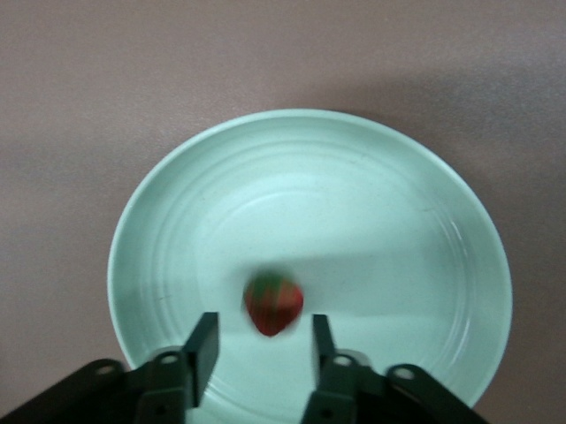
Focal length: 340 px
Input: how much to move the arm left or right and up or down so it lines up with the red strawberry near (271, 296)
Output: Right 0.3cm / up 1.7cm.
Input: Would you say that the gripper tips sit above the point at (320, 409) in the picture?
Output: Yes.
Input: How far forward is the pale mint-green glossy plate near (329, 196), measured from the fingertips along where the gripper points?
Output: Approximately 1.6cm.
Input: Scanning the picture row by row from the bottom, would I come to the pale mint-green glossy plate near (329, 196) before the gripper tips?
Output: No.
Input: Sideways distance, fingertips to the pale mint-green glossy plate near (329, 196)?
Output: Right 3.2cm.
